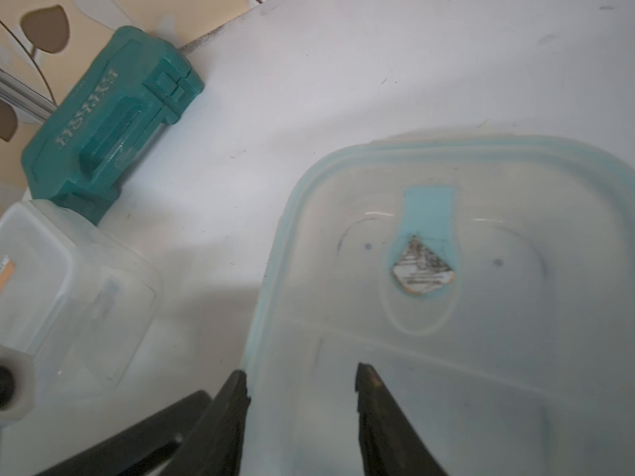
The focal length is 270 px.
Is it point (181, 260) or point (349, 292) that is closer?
point (349, 292)

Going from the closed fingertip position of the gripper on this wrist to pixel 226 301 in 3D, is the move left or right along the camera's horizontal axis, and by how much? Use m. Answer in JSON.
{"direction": "left", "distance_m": 0.068}

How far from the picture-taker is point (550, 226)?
0.519 feet

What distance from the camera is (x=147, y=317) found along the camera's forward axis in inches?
9.34

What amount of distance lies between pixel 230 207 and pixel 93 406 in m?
0.204

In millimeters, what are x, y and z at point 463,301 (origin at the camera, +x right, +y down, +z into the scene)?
(83, 34, 161)

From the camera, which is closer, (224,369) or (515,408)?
(515,408)

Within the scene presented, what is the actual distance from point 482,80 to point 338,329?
0.199 meters

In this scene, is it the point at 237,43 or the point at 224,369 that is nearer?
the point at 224,369

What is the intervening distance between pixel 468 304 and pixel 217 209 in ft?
0.706

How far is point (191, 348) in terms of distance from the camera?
0.210 m

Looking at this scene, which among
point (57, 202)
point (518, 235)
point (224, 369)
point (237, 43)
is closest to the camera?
point (518, 235)

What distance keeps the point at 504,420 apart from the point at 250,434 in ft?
0.463

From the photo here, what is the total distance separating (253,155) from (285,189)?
2.36 inches

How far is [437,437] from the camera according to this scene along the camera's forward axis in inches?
5.65

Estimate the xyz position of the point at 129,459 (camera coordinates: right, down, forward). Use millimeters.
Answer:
(-78, 85, 105)

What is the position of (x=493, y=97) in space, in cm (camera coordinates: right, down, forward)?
(12.3, -9.3, 19.8)

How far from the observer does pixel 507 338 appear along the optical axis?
0.148 m

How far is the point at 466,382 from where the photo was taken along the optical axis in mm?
147

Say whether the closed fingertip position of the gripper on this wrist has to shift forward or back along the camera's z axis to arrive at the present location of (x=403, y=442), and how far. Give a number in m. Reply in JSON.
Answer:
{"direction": "back", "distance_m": 0.028}

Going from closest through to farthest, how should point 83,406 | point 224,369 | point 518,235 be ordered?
1. point 518,235
2. point 224,369
3. point 83,406

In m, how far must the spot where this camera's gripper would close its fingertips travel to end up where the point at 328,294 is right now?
0.094

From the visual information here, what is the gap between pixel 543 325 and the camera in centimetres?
14.6

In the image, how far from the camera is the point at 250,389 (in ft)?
0.585

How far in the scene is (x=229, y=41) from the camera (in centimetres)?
36.1

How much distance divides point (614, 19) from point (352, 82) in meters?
0.175

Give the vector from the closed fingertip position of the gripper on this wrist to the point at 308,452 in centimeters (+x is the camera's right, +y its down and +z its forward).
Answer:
(0.0, 6.9, 6.4)
